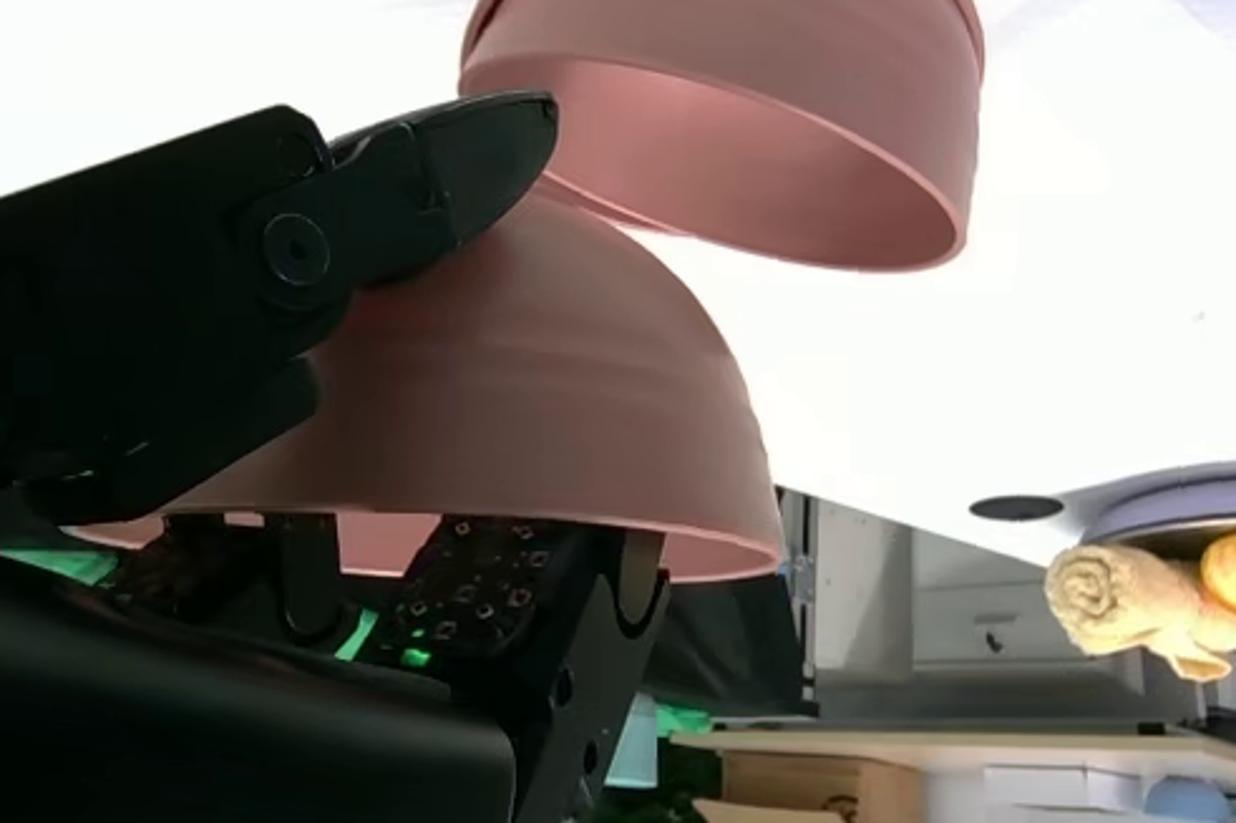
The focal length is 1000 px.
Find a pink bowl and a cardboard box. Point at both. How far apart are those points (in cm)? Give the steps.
Pink bowl: at (764, 66), depth: about 16.5 cm
Cardboard box: at (842, 821), depth: about 180.5 cm
Offset in the image plane: about 85.6 cm
Depth offset = 180.5 - 16.5 = 164.0 cm
Distance = sqrt(offset in the image plane^2 + depth offset^2) = sqrt(85.6^2 + 164.0^2) = 185.0 cm
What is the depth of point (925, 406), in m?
0.509
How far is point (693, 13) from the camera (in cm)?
16.8
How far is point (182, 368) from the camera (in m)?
0.088
